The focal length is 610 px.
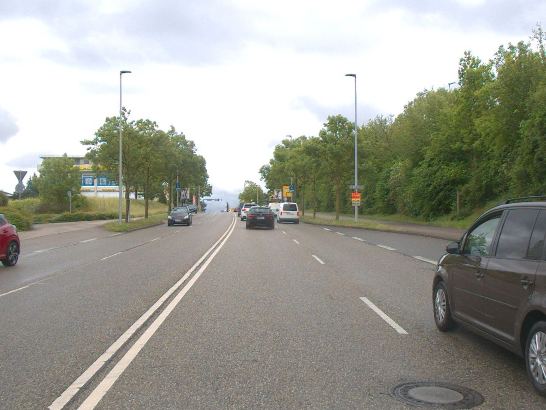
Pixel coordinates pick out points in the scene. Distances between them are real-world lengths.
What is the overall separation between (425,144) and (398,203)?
474 inches

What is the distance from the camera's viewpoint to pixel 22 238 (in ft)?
57.3

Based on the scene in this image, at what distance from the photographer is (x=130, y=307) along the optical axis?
9203mm

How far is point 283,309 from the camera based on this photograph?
902 cm

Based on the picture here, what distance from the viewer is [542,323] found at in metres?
5.17

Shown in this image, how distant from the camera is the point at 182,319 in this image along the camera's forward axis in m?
8.03

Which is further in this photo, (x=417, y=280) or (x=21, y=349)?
(x=417, y=280)

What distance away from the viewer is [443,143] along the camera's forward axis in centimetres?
3919

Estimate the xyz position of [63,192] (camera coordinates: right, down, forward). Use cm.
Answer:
(-2206, -124, 6367)

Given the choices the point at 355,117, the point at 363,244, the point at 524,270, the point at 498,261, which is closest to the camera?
the point at 524,270

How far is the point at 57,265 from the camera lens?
16.7 metres

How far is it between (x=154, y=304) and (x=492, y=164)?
29737 mm

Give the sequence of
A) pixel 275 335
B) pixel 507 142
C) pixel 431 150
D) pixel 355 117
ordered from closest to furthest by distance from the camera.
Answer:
pixel 275 335 < pixel 507 142 < pixel 431 150 < pixel 355 117

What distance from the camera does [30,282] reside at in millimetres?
12978

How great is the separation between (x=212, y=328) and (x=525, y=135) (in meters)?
23.0

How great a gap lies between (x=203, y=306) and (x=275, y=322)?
168 centimetres

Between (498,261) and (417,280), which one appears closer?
(498,261)

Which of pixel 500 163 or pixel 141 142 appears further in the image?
pixel 141 142

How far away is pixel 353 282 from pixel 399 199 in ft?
142

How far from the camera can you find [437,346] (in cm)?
675

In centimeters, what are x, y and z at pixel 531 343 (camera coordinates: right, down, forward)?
(232, 118, 543)

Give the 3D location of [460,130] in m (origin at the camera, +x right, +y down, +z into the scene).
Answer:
(12.04, -4.53, 38.90)

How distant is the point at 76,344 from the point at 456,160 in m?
35.8
